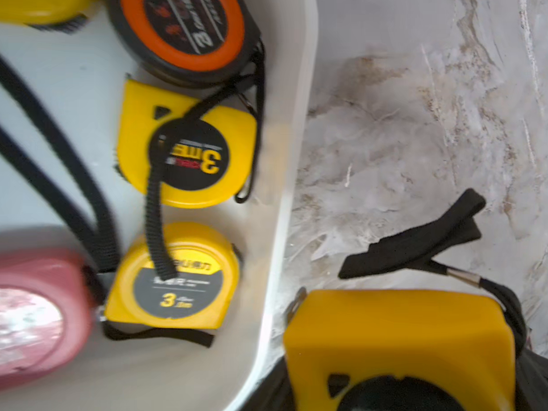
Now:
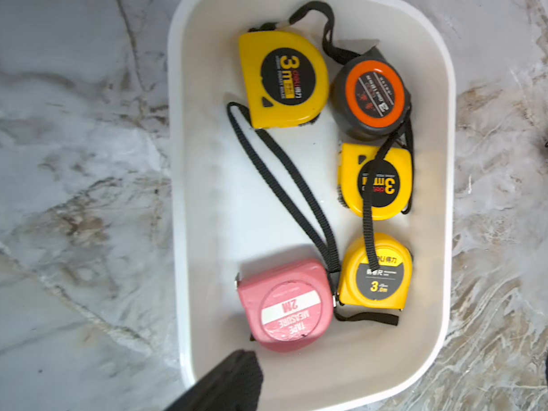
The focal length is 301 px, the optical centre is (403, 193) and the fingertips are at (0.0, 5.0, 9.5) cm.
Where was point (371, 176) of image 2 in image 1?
[170, 142]
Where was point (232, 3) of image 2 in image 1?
out of view
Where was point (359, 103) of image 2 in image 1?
[152, 19]
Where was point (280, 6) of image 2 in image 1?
out of view
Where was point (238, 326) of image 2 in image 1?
out of view
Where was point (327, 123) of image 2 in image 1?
[109, 40]
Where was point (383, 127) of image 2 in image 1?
[197, 70]
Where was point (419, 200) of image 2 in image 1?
[262, 186]
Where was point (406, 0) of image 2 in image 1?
out of view
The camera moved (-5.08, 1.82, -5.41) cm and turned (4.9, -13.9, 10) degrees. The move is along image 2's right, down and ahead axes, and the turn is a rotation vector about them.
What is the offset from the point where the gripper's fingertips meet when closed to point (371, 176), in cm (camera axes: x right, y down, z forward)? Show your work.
In image 1: (170, 142)
Lens distortion: small
Without the rotation = (170, 142) rotated by (-4.9, 13.9, -10) degrees = (268, 203)
Shift in x = 268 - 371 = -103 px
Pixels from centre = 268 - 403 = -135 px
Depth = (focal length · move right - pixels from centre · move ahead) / shift = (301 · (-5.08) - (-135) · (-5.41)) / (-103) = (-1529.08 - 730.35) / (-103) = -2259.43 / (-103) = 21.9 cm
Right of the camera = (x - centre x) · depth / focal length = (371 - 403) · 21.9 / 301 = -2.3 cm
Down from the camera = (y - centre y) · depth / focal length = (176 - 193) · 21.9 / 301 = -1.2 cm
Offset = (right, down, depth) - fingertips = (-2.3, -1.2, 21.9) - (0.0, 5.0, 9.5) = (-2.3, -6.2, 12.4) cm
Is that point where the fingertips would close? no
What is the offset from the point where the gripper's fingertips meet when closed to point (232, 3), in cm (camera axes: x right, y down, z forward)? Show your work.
In image 1: out of view, so can't triangulate
Estimated depth ≈ 17.0 cm
Right of the camera ≈ -9.7 cm
Down from the camera ≈ -10.1 cm
Offset = (right, down, depth) - fingertips = (-9.7, -10.1, 17.0) - (0.0, 5.0, 9.5) = (-9.7, -15.1, 7.5) cm
Is that point where the fingertips would close? no
